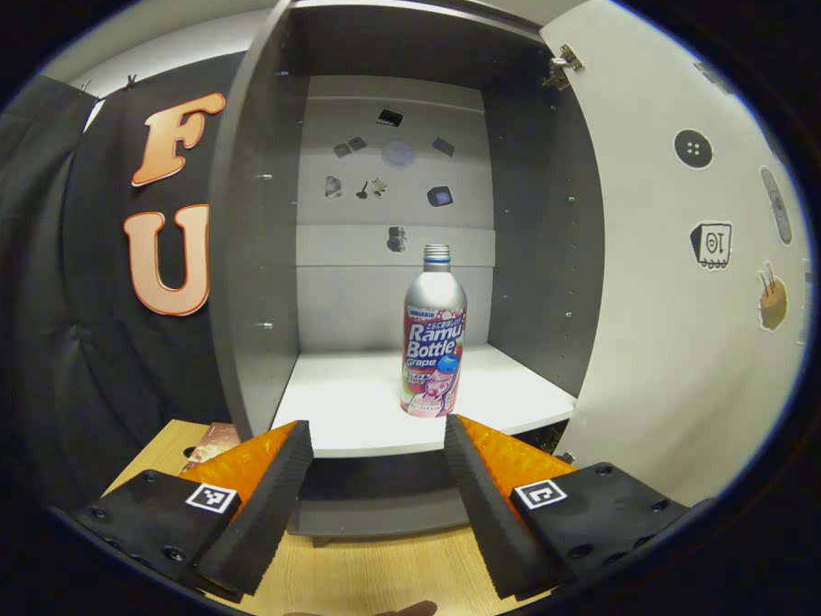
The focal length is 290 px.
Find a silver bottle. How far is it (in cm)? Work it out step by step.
Pixel: (435, 343)
Edges: (403, 329), (465, 332)
Span in pixels = √((465 - 403)² + (332 - 329)²) = 62 px
Physical span ≈ 5.9 cm
Depth = focal length × physical span / span in pixels = 290 × 5.9 / 62 = 27.6 cm
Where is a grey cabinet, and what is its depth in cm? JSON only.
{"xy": [252, 261], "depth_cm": 23.9}
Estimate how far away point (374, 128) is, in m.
0.46
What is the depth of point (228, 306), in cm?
18.3
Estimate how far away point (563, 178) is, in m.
0.29
